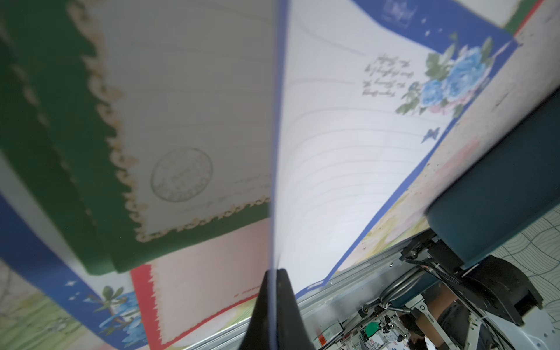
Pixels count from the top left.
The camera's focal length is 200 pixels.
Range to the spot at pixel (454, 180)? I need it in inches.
9.9 inches
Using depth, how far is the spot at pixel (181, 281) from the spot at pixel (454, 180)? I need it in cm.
31.9 centimeters
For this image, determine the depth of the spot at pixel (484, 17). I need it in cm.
8.2 centimeters
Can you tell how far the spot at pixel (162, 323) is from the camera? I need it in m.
0.124 meters
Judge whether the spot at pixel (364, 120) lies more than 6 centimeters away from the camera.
yes
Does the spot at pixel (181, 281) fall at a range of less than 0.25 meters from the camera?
yes
